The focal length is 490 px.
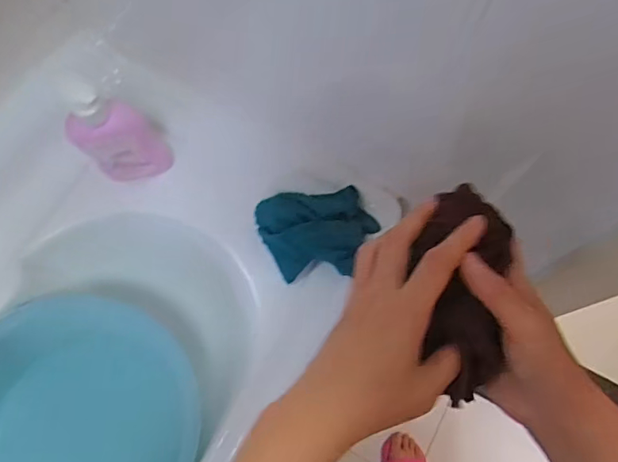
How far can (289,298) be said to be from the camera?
0.571 meters

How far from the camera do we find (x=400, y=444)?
4.005 feet

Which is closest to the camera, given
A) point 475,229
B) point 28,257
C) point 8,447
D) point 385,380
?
point 385,380

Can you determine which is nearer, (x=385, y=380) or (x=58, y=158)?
(x=385, y=380)

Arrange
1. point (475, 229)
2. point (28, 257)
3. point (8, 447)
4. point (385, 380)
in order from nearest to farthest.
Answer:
point (385, 380) → point (475, 229) → point (8, 447) → point (28, 257)

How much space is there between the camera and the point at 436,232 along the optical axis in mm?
317

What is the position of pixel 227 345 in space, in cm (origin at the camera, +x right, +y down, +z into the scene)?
(-10.3, 14.4, 62.2)

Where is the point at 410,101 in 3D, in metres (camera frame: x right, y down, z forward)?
(0.116, -0.148, 0.560)

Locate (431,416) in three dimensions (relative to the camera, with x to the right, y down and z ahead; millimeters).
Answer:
(311, 471, 1241)

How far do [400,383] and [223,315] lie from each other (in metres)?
0.380

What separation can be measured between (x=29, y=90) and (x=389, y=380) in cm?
54.3

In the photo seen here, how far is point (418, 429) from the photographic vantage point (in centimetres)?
124.3

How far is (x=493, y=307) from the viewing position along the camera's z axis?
0.978 ft

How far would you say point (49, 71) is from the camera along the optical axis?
590mm

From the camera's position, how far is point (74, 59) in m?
0.602

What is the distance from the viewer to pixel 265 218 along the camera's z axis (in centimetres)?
56.6

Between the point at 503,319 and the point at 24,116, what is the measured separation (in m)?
0.572

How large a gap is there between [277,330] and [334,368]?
296 mm

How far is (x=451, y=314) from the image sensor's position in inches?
12.50

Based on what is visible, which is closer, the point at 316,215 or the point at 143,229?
the point at 316,215

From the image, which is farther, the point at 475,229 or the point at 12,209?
the point at 12,209

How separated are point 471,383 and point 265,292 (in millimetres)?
301

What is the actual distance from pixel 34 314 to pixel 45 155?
0.191 m
